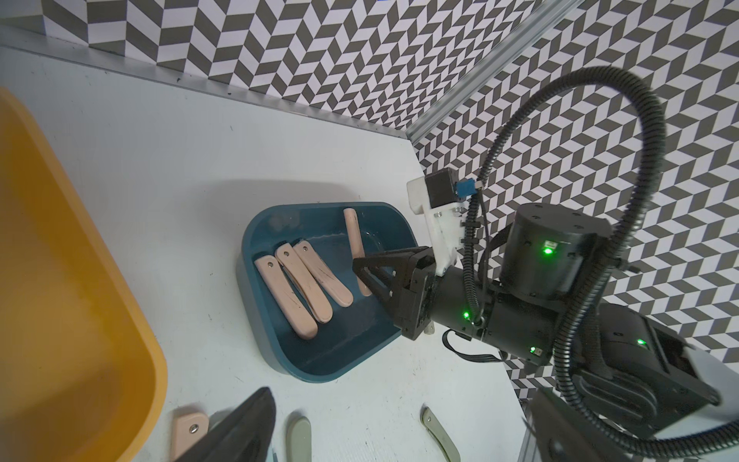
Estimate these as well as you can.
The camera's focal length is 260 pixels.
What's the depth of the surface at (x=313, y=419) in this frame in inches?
10.9 inches

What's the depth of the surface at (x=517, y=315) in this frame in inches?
8.4 inches

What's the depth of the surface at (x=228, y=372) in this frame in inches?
9.3 inches

